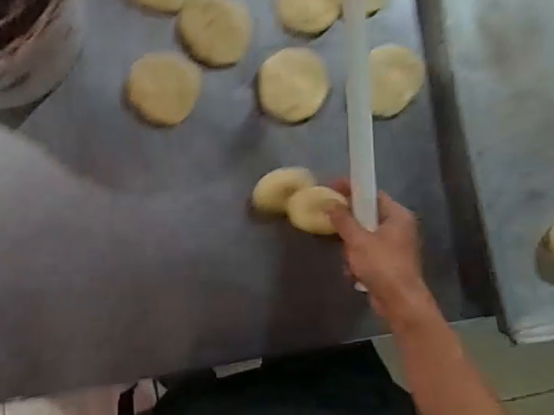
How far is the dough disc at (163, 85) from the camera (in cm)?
54.1
